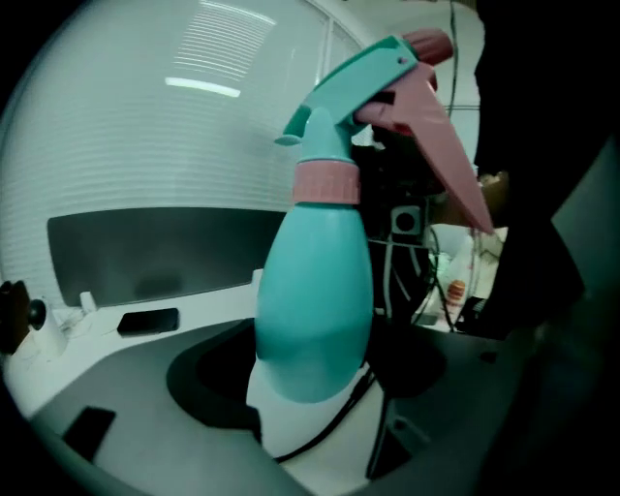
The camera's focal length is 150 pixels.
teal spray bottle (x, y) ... column 315, row 286
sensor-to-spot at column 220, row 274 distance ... 406 mm
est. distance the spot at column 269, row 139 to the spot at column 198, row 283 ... 533 mm
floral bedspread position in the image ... Not in view
